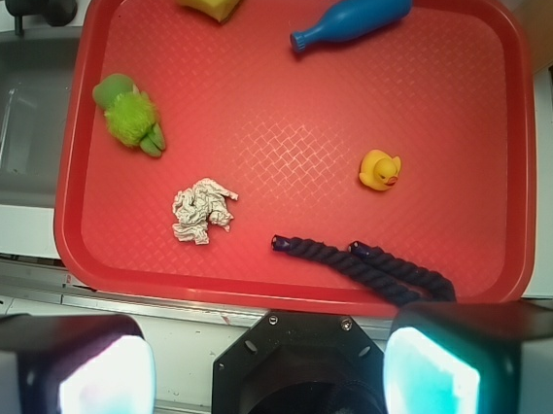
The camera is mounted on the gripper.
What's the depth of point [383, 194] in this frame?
28 cm
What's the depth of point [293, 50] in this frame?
30 cm
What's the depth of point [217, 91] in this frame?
29 cm
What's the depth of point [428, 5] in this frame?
31 cm
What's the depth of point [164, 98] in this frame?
29 cm
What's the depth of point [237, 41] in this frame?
30 cm
